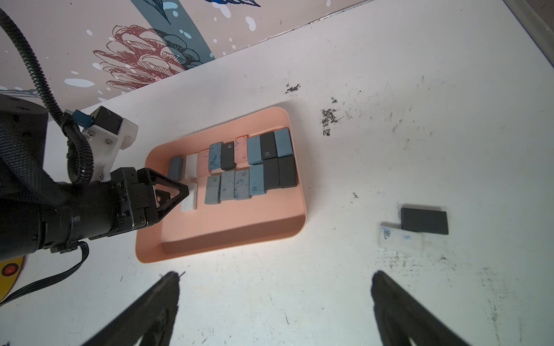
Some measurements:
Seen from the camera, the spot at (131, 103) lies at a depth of 49.1 cm.
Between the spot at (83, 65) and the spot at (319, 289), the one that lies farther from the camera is the spot at (83, 65).
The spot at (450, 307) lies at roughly 20.7 cm from the camera.
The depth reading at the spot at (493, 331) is 19.3 cm.
